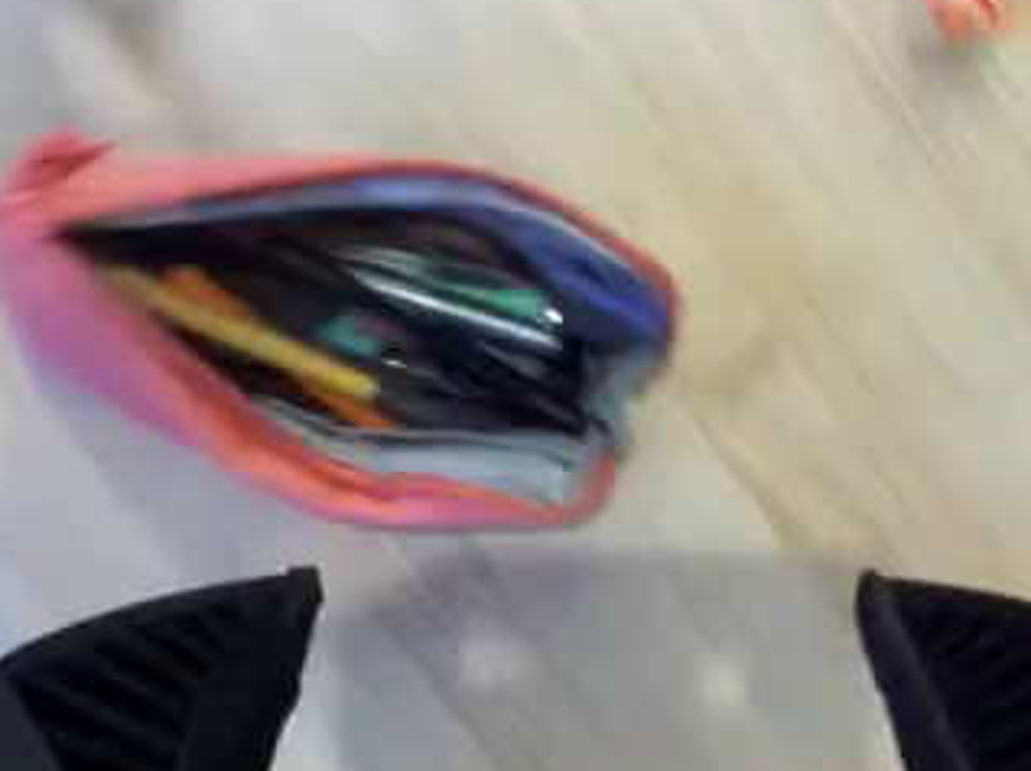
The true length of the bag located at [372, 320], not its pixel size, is 0.21 m.
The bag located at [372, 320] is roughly 0.10 m across.
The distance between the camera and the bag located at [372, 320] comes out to 0.40 m.
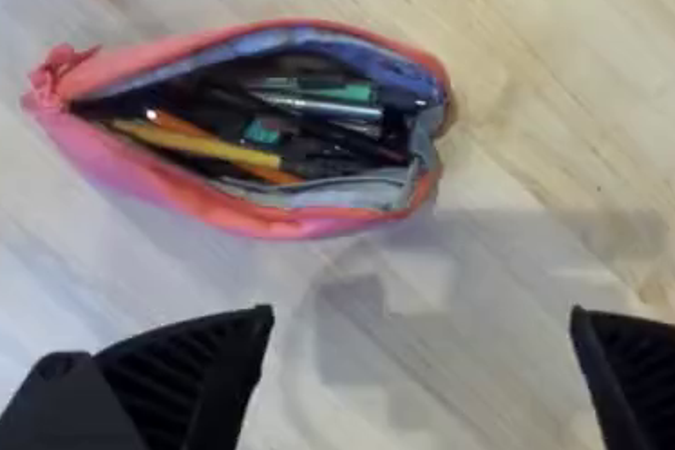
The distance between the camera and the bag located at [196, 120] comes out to 0.37 m.
